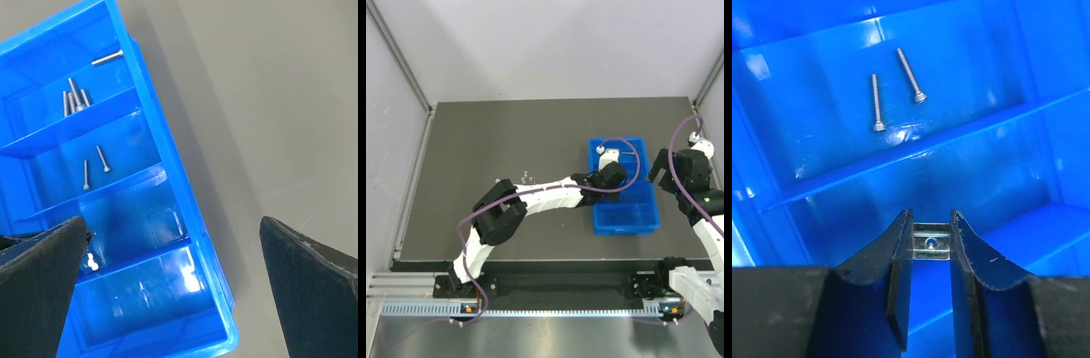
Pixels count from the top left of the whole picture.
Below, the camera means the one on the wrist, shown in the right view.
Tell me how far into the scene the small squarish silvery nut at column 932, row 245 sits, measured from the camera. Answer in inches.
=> 5.0 in
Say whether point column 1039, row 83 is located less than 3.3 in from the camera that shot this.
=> No
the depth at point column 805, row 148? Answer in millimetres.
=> 176 mm
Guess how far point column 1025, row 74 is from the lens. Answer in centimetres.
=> 20.3 cm
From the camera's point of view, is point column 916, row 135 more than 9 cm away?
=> Yes
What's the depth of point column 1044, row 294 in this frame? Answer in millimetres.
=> 31 mm
